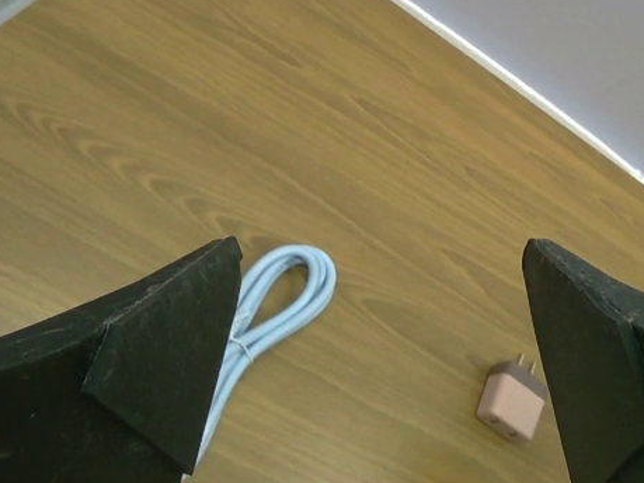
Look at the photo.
The axial distance from the jaws to the pink plug adapter is 5.1 centimetres.
I need to move sideways to line up with the pink plug adapter, and the move is 8.7 centimetres to the right.
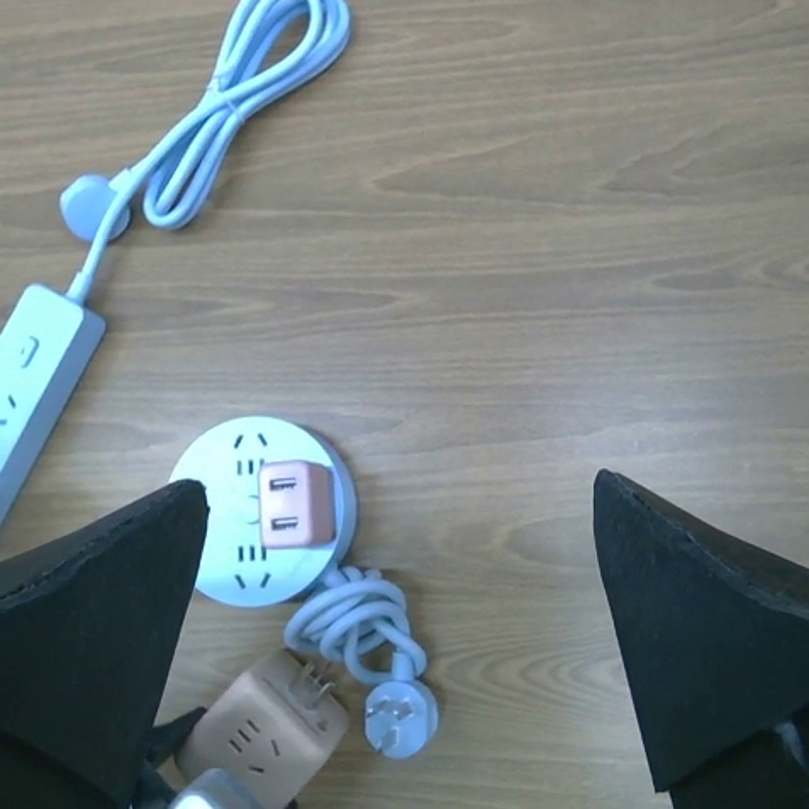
The axial distance from the jaws to the white power strip near <0, 428> is 15.5 centimetres.
I need to move sideways to line up with the white power strip near <0, 428>, and the move is 23.5 centimetres to the left.
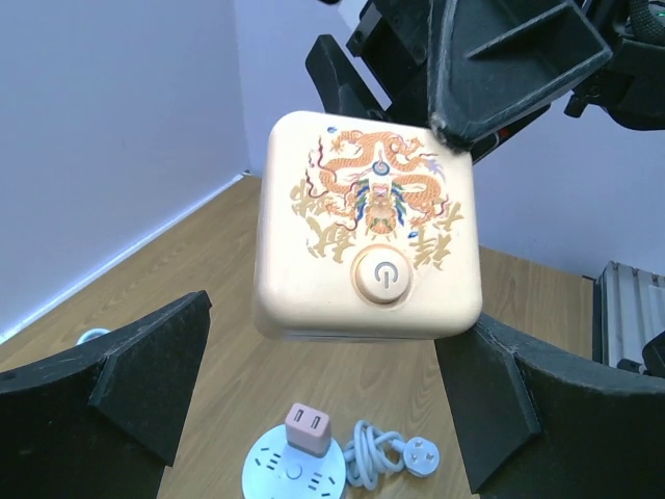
The axial distance from the jaws to the pink plug block is 3.4 centimetres.
I need to move sideways to line up with the pink plug block, and the move is 2.0 centimetres to the left.
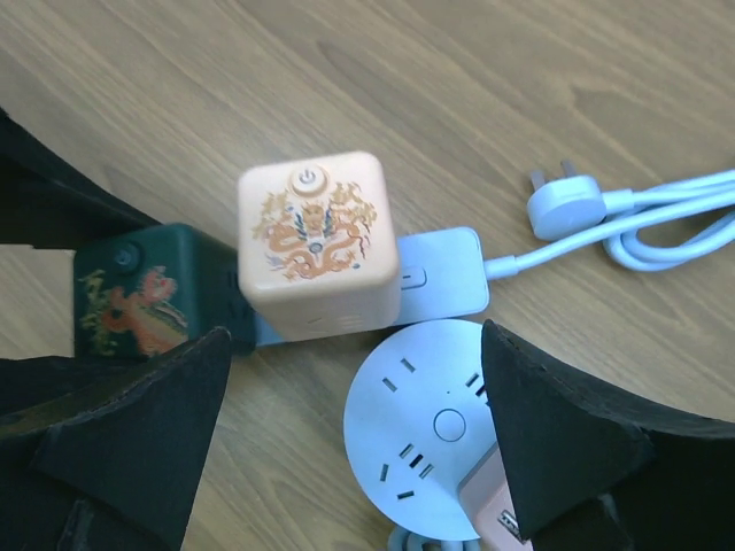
The axial distance from the jaws to the white plug near <565, 206> is 8.9 centimetres.
I need to move sideways to line up with the white plug near <565, 206>, and the move is 10.2 centimetres to the right.
